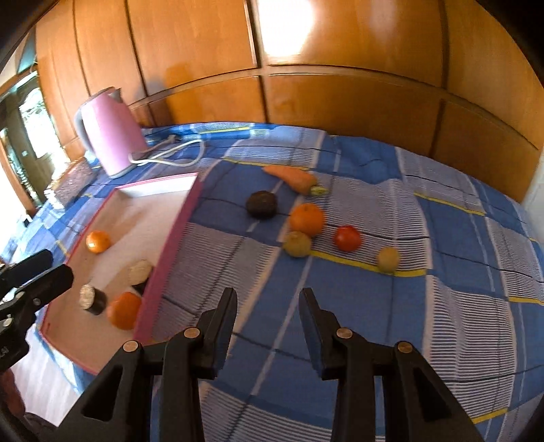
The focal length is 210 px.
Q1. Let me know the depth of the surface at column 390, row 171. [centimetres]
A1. 27.1 centimetres

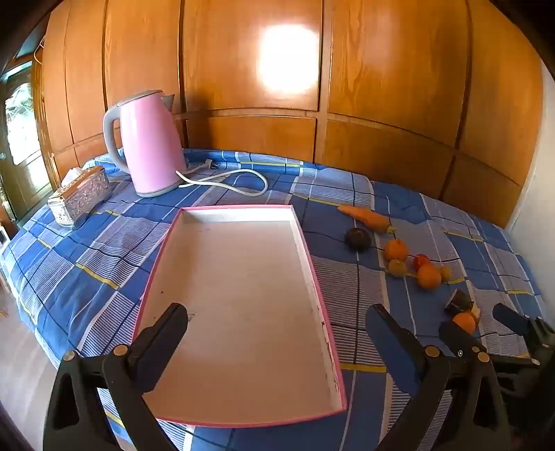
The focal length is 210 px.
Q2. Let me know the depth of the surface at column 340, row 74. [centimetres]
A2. 35.9 centimetres

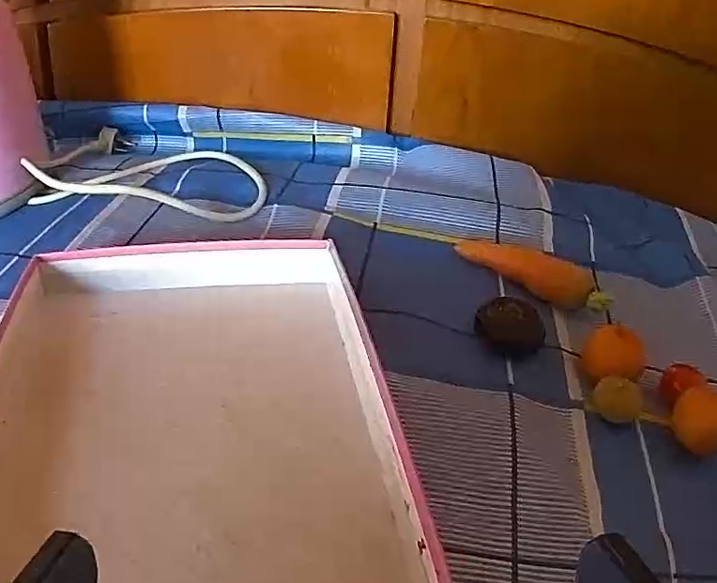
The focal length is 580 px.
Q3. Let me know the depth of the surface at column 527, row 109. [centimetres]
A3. 52.2 centimetres

